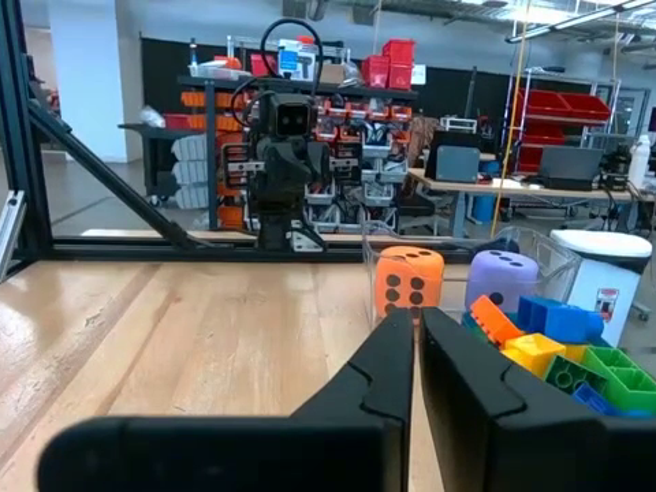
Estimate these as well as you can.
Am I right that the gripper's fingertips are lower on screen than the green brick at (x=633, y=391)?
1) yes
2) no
2
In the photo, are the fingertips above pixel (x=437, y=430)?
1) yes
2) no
1
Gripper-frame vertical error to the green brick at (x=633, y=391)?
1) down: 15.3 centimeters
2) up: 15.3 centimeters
1
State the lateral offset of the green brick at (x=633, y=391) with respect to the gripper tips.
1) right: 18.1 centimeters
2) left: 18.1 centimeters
1
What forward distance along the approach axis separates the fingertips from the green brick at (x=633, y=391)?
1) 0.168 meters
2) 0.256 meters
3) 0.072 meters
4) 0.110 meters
1
